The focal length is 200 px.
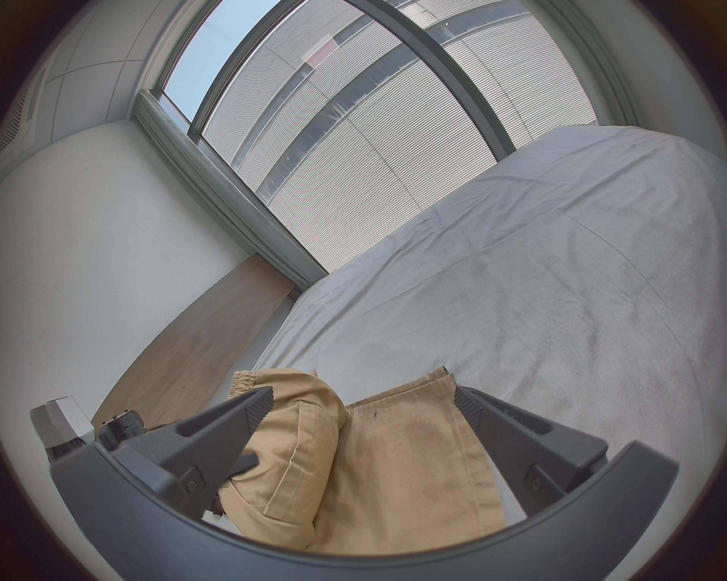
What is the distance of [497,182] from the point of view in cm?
56.7

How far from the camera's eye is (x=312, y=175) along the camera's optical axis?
1.09 meters

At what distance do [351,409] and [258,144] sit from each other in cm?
153.5

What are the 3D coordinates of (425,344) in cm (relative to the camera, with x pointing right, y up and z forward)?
(10.5, -9.1, 31.7)

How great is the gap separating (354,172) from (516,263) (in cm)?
104.0

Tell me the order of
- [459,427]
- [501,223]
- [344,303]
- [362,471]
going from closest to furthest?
[459,427] → [362,471] → [501,223] → [344,303]

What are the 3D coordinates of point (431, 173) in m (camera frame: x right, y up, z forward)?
(0.385, 0.657, 0.968)

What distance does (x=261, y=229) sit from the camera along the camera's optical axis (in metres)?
1.19

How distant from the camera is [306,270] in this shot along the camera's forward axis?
1.37m

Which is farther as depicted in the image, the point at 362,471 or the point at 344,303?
the point at 344,303

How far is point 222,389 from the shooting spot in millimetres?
781

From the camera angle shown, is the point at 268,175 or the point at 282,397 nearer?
the point at 282,397

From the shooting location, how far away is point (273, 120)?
92.5 cm

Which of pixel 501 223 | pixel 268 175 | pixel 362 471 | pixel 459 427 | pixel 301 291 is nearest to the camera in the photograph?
pixel 459 427

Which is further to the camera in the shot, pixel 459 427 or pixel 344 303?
pixel 344 303

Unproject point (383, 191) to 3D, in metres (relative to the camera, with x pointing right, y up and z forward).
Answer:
(0.119, 0.582, 1.079)

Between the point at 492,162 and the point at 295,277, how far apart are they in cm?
148.2

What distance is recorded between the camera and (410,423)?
0.709 ft

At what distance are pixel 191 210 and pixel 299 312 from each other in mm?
1163

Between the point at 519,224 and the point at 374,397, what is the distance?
45.5 cm

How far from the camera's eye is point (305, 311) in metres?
1.00

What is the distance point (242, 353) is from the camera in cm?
94.2

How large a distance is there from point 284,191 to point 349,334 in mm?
1128
